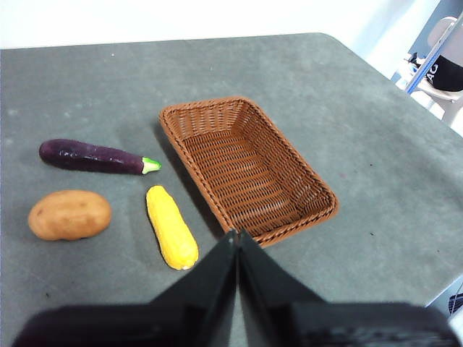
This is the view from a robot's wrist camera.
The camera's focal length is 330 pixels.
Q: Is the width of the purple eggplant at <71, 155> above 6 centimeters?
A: no
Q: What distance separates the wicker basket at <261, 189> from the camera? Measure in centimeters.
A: 55.3 centimeters
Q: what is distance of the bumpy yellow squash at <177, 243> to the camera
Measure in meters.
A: 0.414 meters
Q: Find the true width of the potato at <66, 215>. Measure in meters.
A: 0.061 meters
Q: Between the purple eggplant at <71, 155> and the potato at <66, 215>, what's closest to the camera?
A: the potato
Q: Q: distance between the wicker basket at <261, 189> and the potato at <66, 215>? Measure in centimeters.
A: 29.3 centimeters
